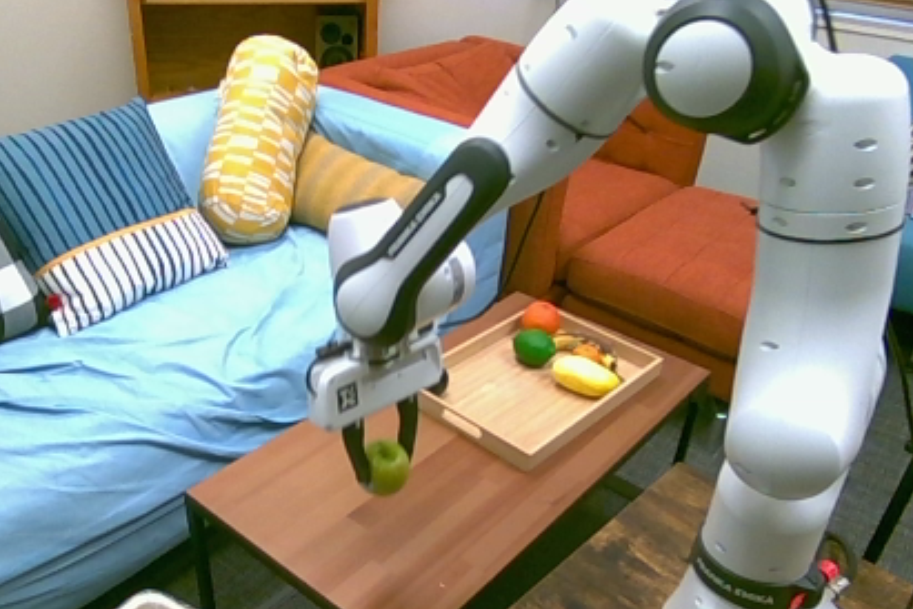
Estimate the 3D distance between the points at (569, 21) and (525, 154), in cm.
11.6
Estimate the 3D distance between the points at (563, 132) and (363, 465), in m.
0.498
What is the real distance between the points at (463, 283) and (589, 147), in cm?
21.8
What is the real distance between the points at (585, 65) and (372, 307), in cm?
30.3
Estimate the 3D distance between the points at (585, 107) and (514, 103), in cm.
6.5
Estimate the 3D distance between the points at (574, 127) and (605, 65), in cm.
6.1
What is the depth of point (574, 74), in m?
0.762
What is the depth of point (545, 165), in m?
0.813
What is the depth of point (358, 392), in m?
1.074
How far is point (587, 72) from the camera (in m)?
0.757
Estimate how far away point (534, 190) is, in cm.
83.7
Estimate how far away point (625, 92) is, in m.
0.768
